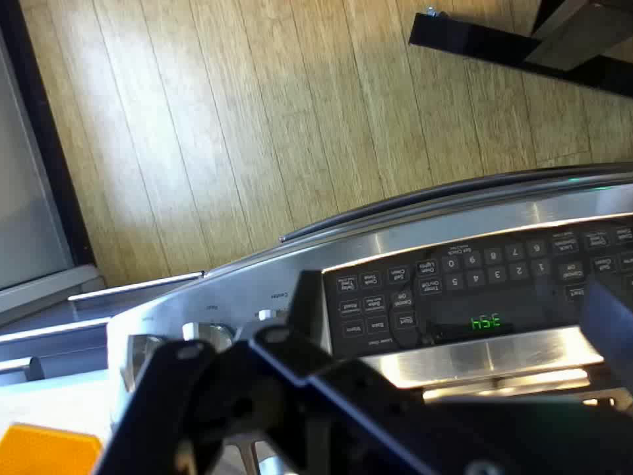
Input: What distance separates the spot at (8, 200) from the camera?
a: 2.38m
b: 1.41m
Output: b
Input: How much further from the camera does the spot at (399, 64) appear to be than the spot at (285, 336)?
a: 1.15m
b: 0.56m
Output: a
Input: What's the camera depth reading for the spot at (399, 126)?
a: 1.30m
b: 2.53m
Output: a
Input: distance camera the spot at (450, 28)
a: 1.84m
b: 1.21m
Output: b
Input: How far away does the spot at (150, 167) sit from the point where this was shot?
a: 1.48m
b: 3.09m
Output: a
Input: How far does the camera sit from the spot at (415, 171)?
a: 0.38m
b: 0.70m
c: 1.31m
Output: c
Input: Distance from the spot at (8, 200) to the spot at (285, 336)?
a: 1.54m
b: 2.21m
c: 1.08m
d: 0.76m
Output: a
